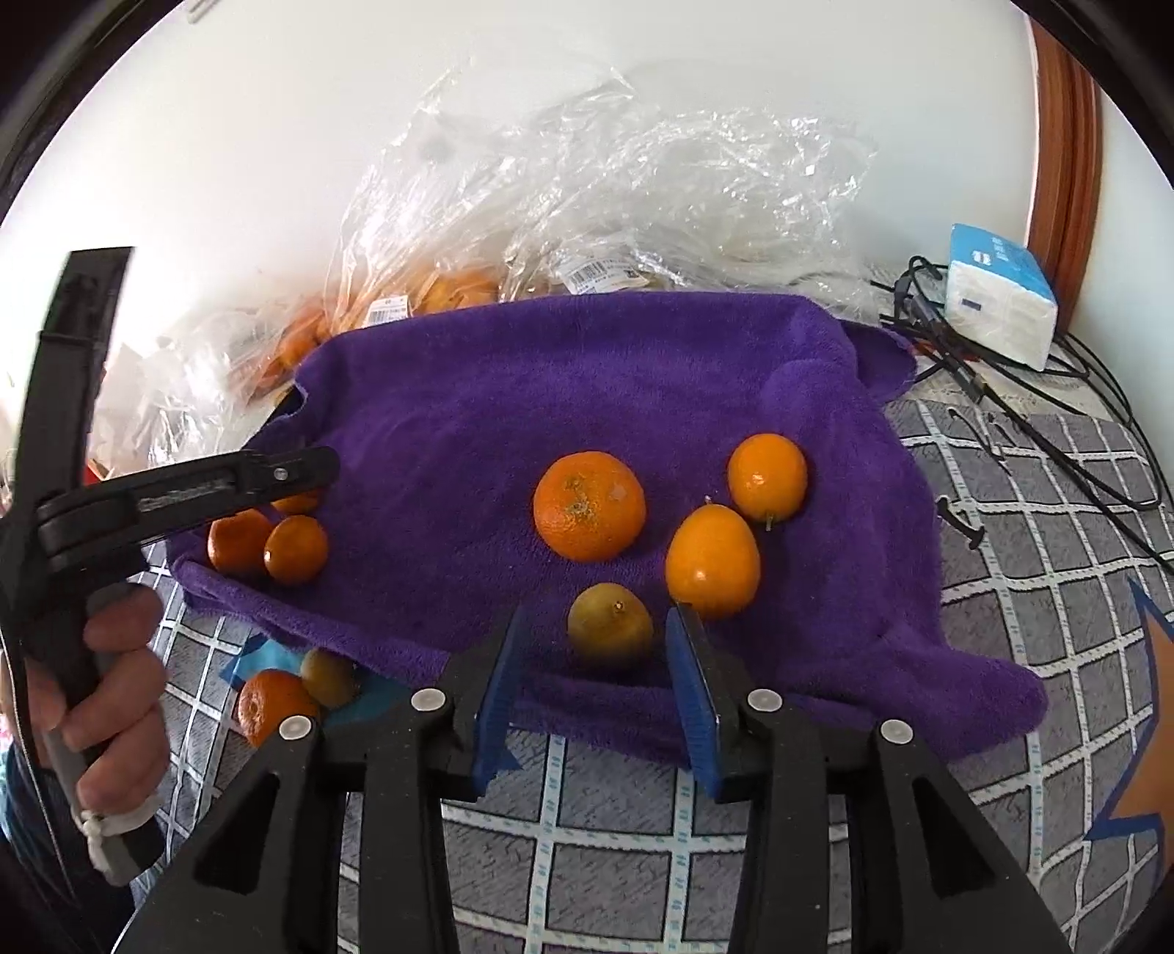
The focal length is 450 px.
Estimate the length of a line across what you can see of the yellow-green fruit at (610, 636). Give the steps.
True size ≈ 2.5 cm
Edge pixels: (609, 666), (613, 583)
Size in pixels = sqrt((613 - 609)^2 + (666 - 583)^2) = 83 px
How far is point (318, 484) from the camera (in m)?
0.17
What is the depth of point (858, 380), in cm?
16.1
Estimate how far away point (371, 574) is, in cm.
18.6
